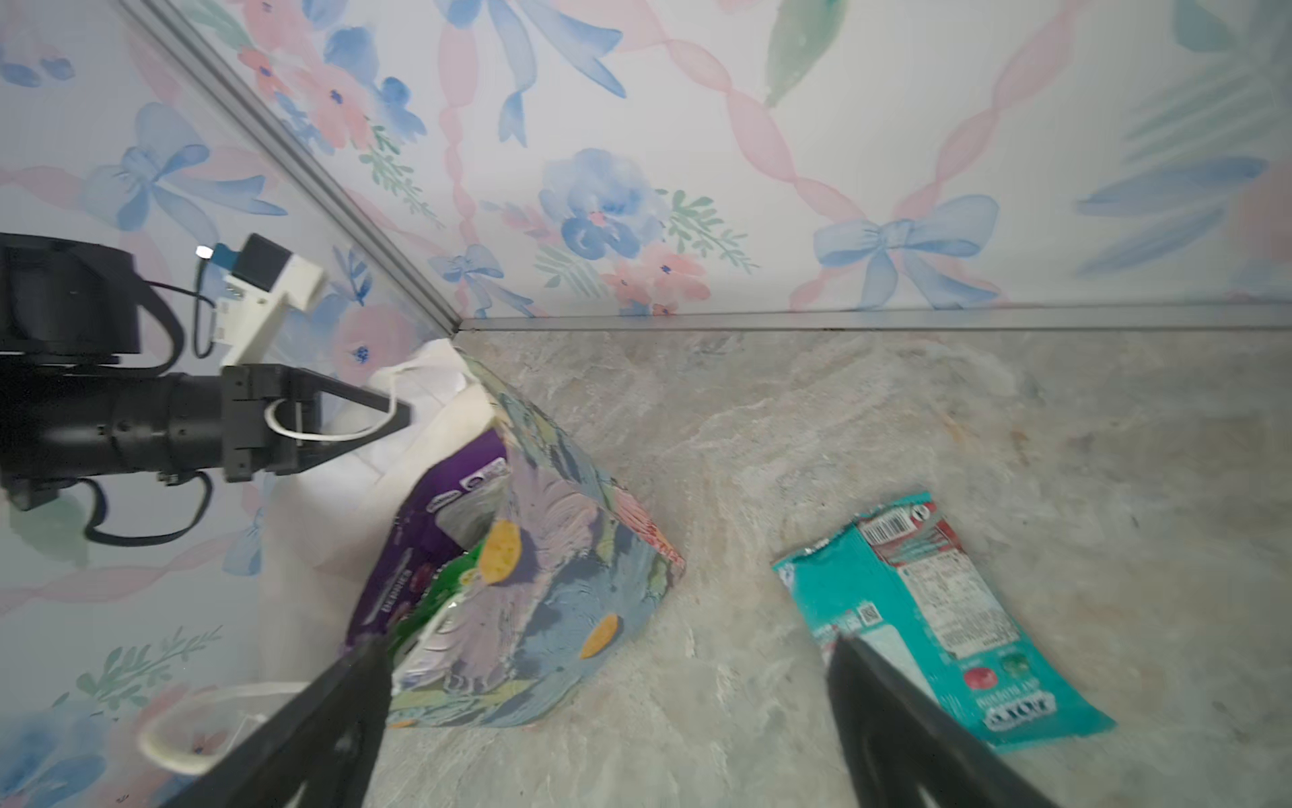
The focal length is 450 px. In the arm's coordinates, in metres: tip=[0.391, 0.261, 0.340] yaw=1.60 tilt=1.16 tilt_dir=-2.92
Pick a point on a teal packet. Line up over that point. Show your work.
Teal packet: at (885, 584)
Spot straight below the gripper: (785, 742)
Error right in the picture ≈ 0.094 m
Error up in the picture ≈ 0.086 m
Picture right, in the arm's axes = (cos(yaw), sin(yaw)) = (cos(1.60), sin(1.60)) = (-0.029, 1.000)
Picture up, in the arm's axes = (-sin(yaw), cos(yaw)) = (-1.000, -0.029)
Move = error right × picture right + error up × picture up = 0.094 × (-0.029, 1.000) + 0.086 × (-1.000, -0.029) = (-0.089, 0.092) m
New position = tip + move = (0.391, 0.261) + (-0.089, 0.092) = (0.302, 0.353) m
Length of the move = √((-0.089)² + 0.092²) = 0.128 m
Already lined up (within 0.02 m)? 0.128 ≥ 0.02, so no
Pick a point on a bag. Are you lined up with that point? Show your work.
Bag: at (482, 483)
Spot straight below the gripper: (785, 742)
Error right in the picture ≈ -0.137 m
Error up in the picture ≈ 0.124 m
Picture right, in the arm's axes = (cos(yaw), sin(yaw)) = (cos(1.60), sin(1.60)) = (-0.029, 1.000)
Picture up, in the arm's axes = (-sin(yaw), cos(yaw)) = (-1.000, -0.029)
Move = error right × picture right + error up × picture up = -0.137 × (-0.029, 1.000) + 0.124 × (-1.000, -0.029) = (-0.120, -0.141) m
New position = tip + move = (0.391, 0.261) + (-0.120, -0.141) = (0.271, 0.120) m
Length of the move = √((-0.120)² + (-0.141)²) = 0.185 m
Lined up (within 0.02 m)? 0.185 ≥ 0.02, so no
